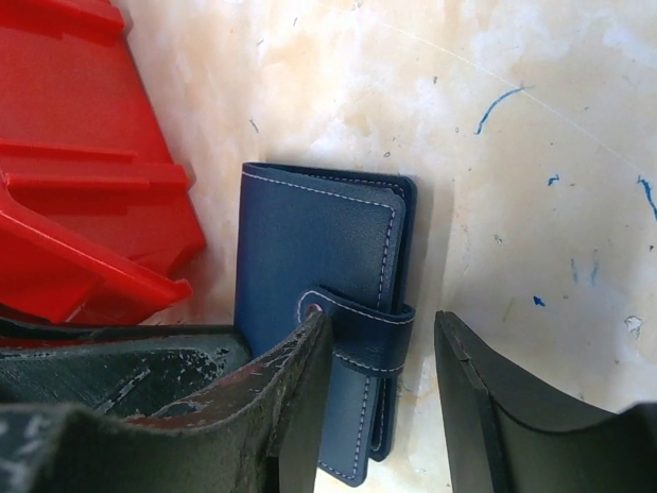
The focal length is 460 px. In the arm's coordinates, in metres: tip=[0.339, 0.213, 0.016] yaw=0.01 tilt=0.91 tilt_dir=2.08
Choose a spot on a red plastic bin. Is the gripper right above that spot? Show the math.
Red plastic bin: at (74, 231)
Where the gripper would land: (386, 321)
Gap right in the image: about -0.109 m
Gap up in the image: about 0.028 m
Image right, in the arm's axes = (cos(yaw), sin(yaw)) = (cos(0.01), sin(0.01)) = (1.000, 0.010)
Image up, in the arm's axes = (-sin(yaw), cos(yaw)) = (-0.010, 1.000)
Move = gap right * image right + gap up * image up = -0.109 * (1.000, 0.010) + 0.028 * (-0.010, 1.000) = (-0.109, 0.027) m
Target = tip + move = (0.339, 0.213) + (-0.109, 0.027) = (0.230, 0.240) m
Distance to move = sqrt((-0.109)^2 + 0.027^2) = 0.112 m
Lined up (within 0.02 m)? 0.112 >= 0.02, so no
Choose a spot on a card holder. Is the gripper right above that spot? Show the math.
Card holder: at (324, 218)
Where the gripper would land: (386, 321)
Gap right in the image: about -0.025 m
Gap up in the image: about 0.033 m
Image right, in the arm's axes = (cos(yaw), sin(yaw)) = (cos(0.01), sin(0.01)) = (1.000, 0.010)
Image up, in the arm's axes = (-sin(yaw), cos(yaw)) = (-0.010, 1.000)
Move = gap right * image right + gap up * image up = -0.025 * (1.000, 0.010) + 0.033 * (-0.010, 1.000) = (-0.025, 0.033) m
Target = tip + move = (0.339, 0.213) + (-0.025, 0.033) = (0.314, 0.246) m
Distance to move = sqrt((-0.025)^2 + 0.033^2) = 0.041 m
Lined up (within 0.02 m)? 0.041 >= 0.02, so no
